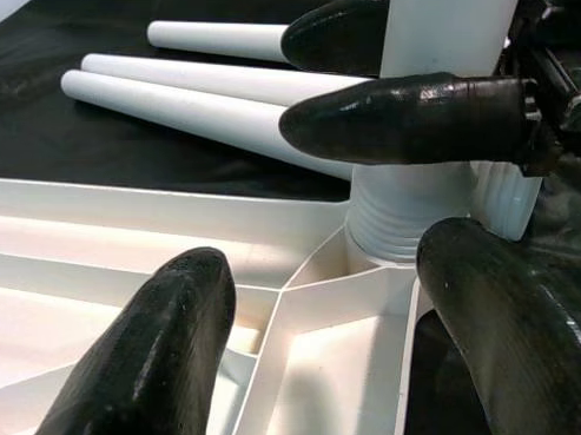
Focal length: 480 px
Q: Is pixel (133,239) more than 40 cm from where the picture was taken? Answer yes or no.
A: No.
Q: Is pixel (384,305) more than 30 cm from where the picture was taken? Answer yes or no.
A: No.
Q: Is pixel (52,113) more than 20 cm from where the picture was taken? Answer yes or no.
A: Yes.
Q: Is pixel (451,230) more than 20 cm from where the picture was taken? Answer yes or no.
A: No.
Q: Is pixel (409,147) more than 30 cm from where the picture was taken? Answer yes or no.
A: No.
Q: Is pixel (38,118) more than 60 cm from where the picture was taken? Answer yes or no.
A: No.
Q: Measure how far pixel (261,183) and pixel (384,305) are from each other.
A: 12.4 cm.
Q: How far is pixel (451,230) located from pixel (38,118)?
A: 39.2 cm.
